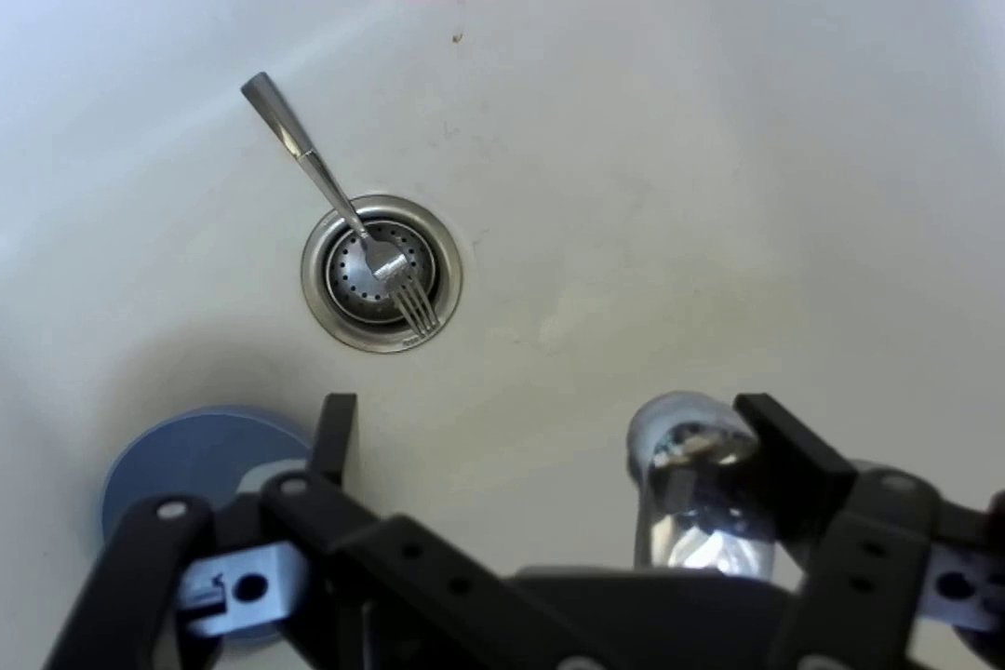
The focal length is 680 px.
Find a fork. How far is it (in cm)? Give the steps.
Pixel: (386, 261)
Edge pixels: (253, 76), (435, 329)
Span in the image = √((435 − 253)² + (329 − 76)²) = 312 px
Real span ≈ 20.8 cm
Distance = focal length × real span / span in the image = 680 × 20.8 / 312 = 45.3 cm
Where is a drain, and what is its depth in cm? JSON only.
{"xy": [354, 308], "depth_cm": 49.3}
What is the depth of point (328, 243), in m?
0.480
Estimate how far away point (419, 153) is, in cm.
45.7
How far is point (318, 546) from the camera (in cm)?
9.9
